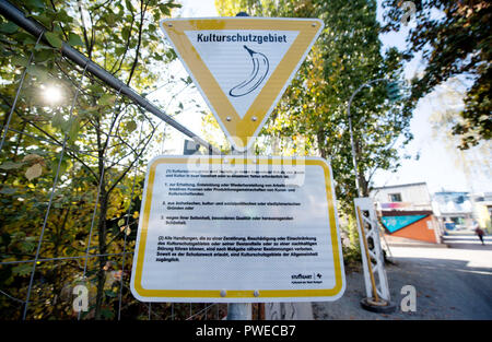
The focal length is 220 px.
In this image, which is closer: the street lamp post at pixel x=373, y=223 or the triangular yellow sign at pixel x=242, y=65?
the triangular yellow sign
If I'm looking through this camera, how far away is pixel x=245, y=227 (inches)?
approx. 29.2 in
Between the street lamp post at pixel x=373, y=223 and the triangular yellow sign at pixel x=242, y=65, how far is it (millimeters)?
approx. 3637 mm
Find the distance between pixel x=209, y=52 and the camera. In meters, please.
approx. 0.858 m
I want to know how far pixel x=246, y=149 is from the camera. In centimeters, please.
approx. 81.0 cm
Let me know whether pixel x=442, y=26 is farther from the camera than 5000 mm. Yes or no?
no
